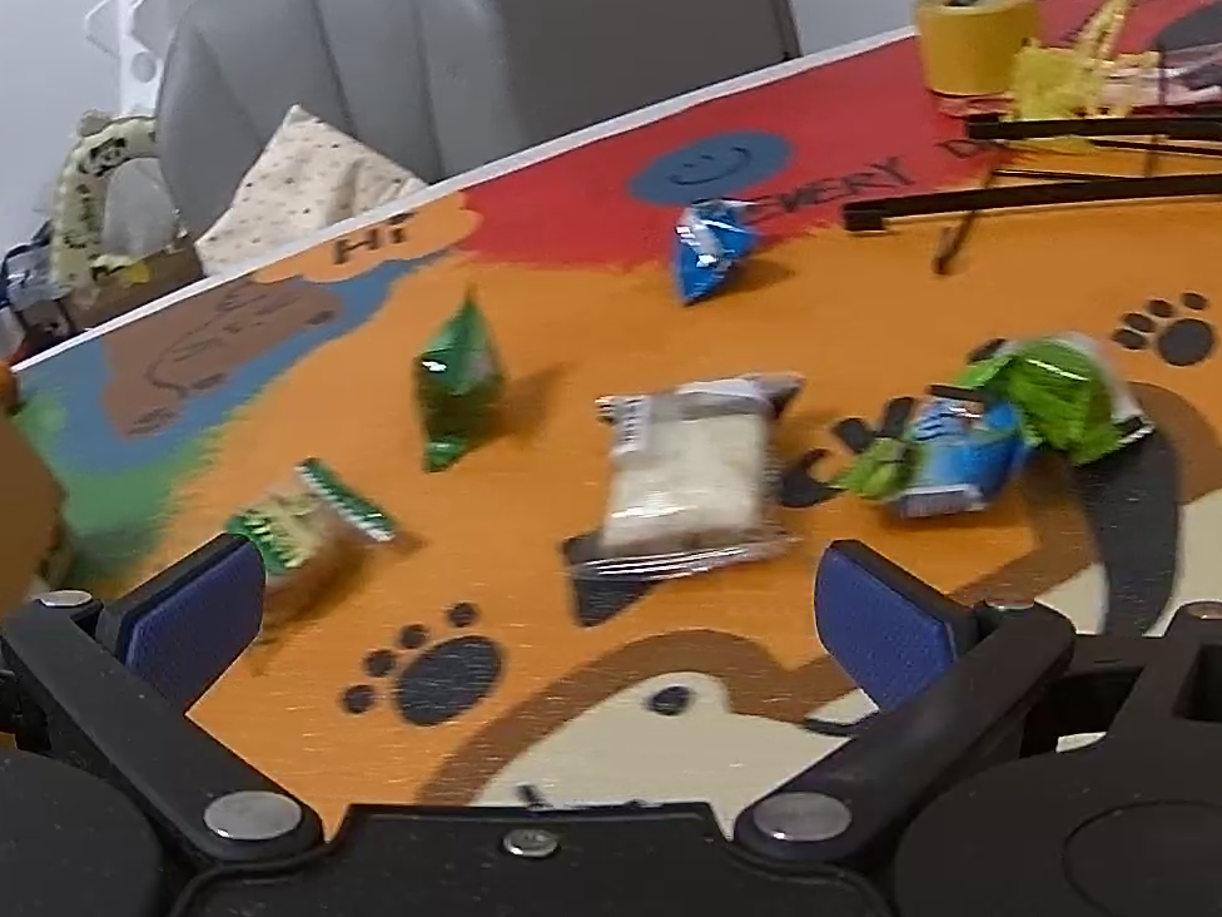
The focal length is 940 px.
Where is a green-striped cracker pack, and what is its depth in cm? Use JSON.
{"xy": [311, 531], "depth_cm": 32.2}
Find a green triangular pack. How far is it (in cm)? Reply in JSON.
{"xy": [461, 381], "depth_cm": 35.2}
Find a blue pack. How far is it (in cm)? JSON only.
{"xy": [711, 243], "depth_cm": 40.0}
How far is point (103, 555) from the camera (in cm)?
38.9
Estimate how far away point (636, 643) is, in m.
0.261
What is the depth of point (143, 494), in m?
0.425
